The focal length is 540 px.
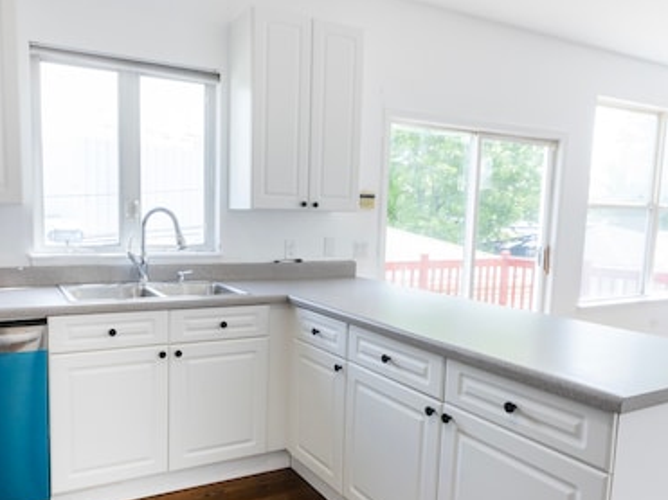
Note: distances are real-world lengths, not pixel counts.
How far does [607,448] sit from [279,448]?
164 centimetres

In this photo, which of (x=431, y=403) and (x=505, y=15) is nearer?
(x=431, y=403)

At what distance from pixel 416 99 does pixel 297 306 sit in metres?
1.76

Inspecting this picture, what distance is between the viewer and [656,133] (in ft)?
16.8

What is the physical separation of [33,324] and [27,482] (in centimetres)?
63

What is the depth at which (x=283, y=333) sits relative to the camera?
2529mm

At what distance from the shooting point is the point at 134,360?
7.09ft

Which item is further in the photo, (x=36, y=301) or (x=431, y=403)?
(x=36, y=301)

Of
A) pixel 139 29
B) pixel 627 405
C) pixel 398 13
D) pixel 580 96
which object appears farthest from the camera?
pixel 580 96

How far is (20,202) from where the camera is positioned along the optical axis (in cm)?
212

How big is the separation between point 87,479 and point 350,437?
1.09 metres

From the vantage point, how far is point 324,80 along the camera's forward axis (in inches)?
112

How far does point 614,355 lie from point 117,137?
2.31 meters

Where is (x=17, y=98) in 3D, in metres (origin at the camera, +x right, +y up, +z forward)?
(-1.27, 0.61, 2.09)

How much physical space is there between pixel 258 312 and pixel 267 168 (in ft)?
2.46

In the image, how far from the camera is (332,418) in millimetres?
2246

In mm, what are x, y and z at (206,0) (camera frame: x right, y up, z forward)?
(-668, 1277, 2797)

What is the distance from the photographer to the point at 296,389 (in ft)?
8.19

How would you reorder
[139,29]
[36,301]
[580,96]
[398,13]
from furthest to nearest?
[580,96] > [398,13] > [139,29] > [36,301]

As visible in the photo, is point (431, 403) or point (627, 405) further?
point (431, 403)

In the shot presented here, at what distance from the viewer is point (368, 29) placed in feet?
10.9

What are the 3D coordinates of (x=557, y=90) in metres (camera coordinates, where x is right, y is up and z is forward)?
(1.62, 1.17, 4.25)

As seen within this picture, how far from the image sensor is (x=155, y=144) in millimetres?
2764
